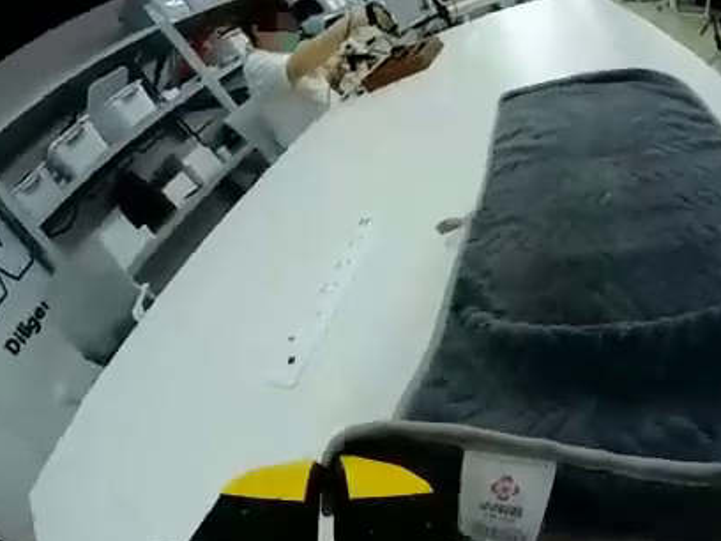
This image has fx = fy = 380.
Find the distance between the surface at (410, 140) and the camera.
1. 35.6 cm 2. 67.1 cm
2.
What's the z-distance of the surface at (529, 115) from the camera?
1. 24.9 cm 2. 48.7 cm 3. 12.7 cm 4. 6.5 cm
2.
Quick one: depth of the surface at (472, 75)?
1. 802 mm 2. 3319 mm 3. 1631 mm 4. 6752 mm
1.
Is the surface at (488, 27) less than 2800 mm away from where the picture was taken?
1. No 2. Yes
2.
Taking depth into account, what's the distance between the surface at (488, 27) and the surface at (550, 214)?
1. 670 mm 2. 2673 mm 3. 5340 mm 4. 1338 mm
4.
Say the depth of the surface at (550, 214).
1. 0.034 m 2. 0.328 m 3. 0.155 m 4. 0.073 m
2.
